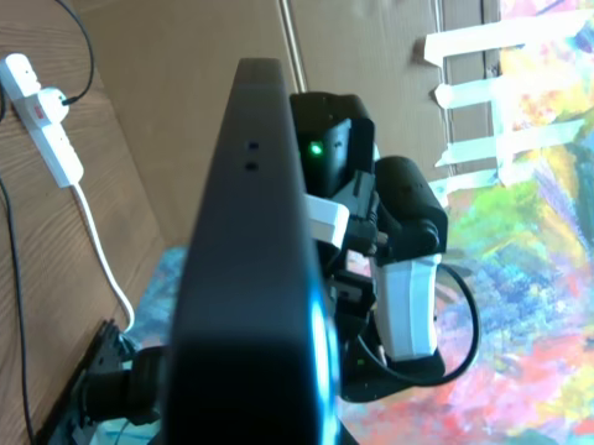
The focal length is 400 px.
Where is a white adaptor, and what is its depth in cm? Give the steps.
Pixel: (42, 110)
Edges: (27, 128), (67, 105)
Size in the image = √((67 - 27)² + (128 - 105)²) = 46 px
Physical size ≈ 6.8 cm
Distance from the camera = focal length · physical size / size in the image = 400 · 6.8 / 46 = 59.1 cm
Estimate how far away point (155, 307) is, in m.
1.176
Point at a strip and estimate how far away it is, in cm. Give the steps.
Pixel: (542, 29)
Edges: (425, 52), (586, 20)
Size in the image = √((586 - 425)² + (52 - 20)²) = 164 px
Physical size ≈ 32.7 cm
Distance from the camera = focal length · physical size / size in the image = 400 · 32.7 / 164 = 79.8 cm
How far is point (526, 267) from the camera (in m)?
1.073
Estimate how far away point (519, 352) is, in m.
1.191
